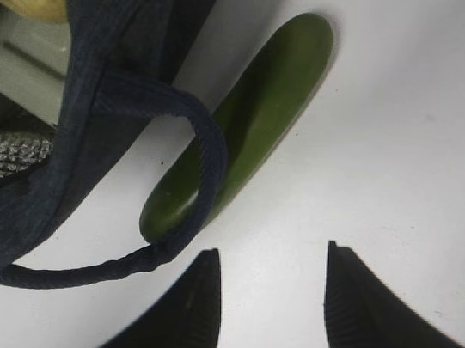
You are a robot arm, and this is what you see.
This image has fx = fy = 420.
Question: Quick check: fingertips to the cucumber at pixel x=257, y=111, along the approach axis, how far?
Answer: Roughly 13.7 cm ahead of the tips.

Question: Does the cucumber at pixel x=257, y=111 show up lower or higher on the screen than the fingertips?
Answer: The cucumber at pixel x=257, y=111 is higher in the picture.

